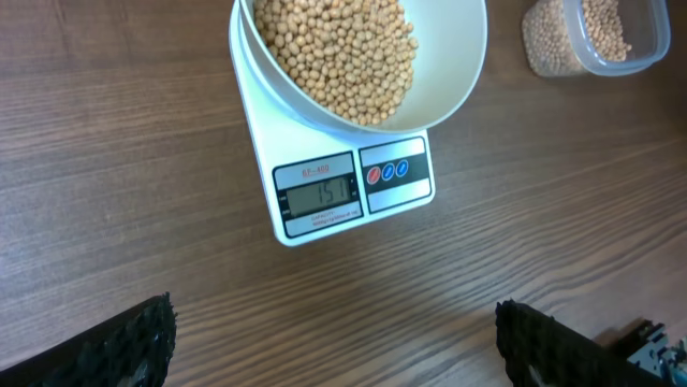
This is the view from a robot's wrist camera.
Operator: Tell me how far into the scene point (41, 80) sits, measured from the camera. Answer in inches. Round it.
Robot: It's 9 inches away.
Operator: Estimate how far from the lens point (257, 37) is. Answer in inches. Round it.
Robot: 7 inches from the camera.
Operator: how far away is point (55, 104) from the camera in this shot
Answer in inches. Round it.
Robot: Roughly 9 inches.
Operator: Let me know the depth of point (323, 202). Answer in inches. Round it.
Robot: Approximately 11 inches.
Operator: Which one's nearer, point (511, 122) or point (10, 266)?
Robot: Point (10, 266), by the look of it.
